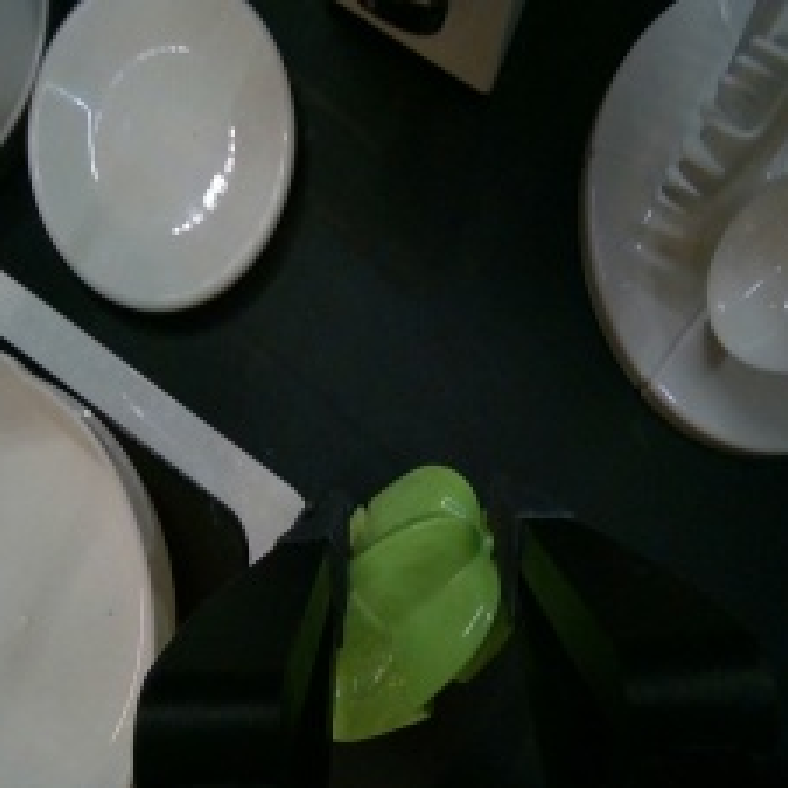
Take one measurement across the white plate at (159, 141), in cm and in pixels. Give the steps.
Actual span ≈ 10.1 cm
Edges: (29, 155), (292, 155)
Apparent span = 292 - 29 = 263 px
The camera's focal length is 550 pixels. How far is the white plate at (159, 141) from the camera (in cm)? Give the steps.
Distance = focal length · actual span / apparent span = 550 · 10.1 / 263 = 21.1 cm
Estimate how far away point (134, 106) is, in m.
0.212
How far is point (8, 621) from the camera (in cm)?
18.7
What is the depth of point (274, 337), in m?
0.209
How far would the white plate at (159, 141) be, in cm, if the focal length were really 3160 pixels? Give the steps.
Distance = focal length · actual span / apparent span = 3160 · 10.1 / 263 = 121.4 cm
